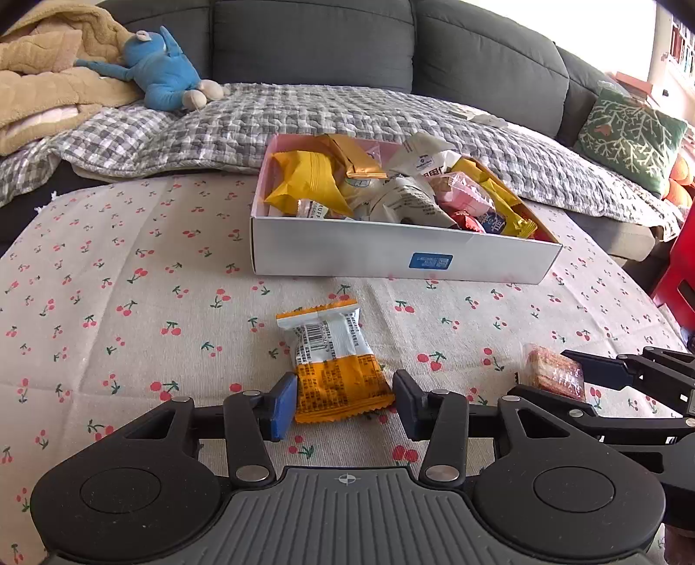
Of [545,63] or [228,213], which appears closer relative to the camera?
[228,213]

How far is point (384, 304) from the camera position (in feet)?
0.696

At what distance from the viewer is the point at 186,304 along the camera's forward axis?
0.198 m

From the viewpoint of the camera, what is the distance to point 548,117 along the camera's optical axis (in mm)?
821

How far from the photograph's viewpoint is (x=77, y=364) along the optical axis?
5.77 inches

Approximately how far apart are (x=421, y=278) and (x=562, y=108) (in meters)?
1.125

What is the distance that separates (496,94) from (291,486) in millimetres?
1067

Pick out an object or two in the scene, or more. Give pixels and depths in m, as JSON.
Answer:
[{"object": "cherry-print bench", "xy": [130, 304], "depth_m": 0.190}, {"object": "orange-and-white snack packet", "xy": [335, 361], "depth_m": 0.155}]

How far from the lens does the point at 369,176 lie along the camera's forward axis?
11.16 inches

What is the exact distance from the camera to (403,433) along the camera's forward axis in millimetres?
146

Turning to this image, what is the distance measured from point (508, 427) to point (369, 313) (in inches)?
5.40

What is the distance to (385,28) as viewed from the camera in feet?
2.189

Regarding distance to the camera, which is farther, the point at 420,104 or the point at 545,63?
the point at 545,63

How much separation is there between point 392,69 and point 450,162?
2.065 feet

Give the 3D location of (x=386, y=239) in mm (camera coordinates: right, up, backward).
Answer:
(25, 40, -211)

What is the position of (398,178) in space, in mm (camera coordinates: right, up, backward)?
(37, 90, -226)

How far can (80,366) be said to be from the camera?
146 mm

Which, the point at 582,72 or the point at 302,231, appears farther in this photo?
the point at 582,72
